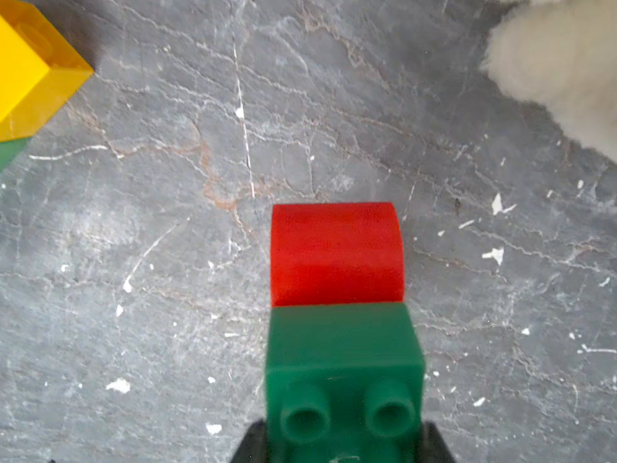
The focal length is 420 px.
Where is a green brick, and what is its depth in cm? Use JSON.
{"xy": [344, 370], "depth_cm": 8.0}
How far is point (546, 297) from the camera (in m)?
0.217
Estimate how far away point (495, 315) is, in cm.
21.7
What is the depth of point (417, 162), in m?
0.193
